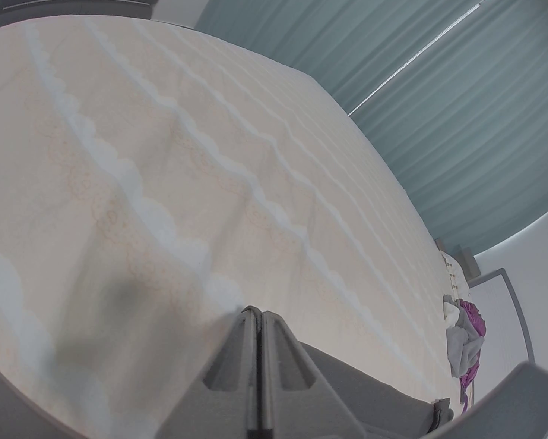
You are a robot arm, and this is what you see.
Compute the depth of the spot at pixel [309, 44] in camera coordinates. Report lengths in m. 1.124 m.
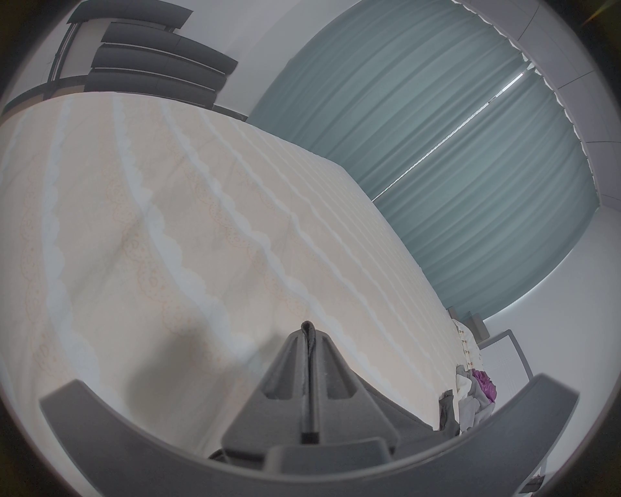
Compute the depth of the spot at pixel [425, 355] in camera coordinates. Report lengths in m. 0.288 m.
